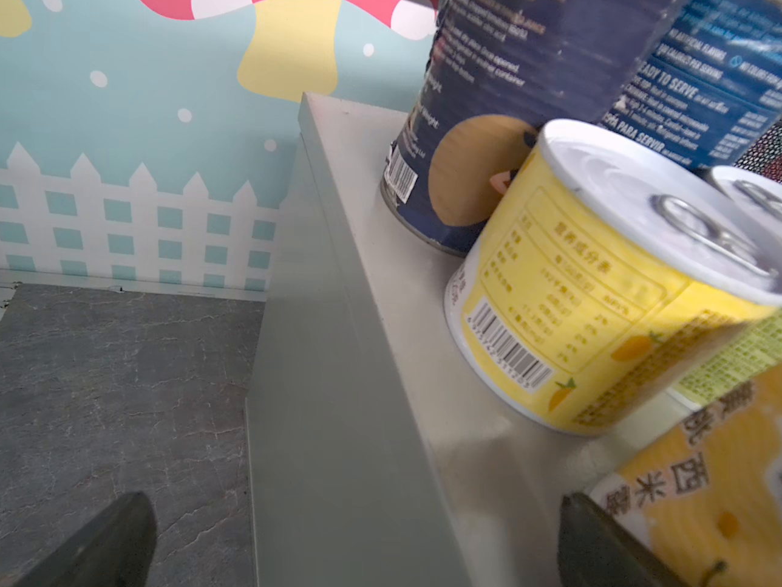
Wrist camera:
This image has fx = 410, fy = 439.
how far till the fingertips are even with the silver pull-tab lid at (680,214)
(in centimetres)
4.9 centimetres
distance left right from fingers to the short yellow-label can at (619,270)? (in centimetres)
6.2 centimetres to the right
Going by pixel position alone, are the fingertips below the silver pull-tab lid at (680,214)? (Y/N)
Y
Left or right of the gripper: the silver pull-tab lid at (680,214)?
right
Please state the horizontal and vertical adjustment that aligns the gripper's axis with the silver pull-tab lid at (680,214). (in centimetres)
9.5 centimetres to the right, then 5.3 centimetres up
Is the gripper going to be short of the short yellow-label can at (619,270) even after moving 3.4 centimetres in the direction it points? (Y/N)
N
